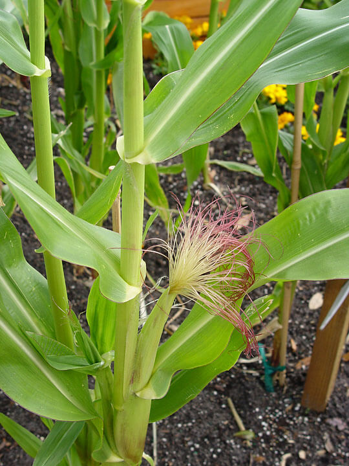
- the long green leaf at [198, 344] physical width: 70 mm.
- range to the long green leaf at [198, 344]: 814 mm.
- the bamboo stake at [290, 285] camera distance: 1092 mm.
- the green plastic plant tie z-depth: 1177 mm.
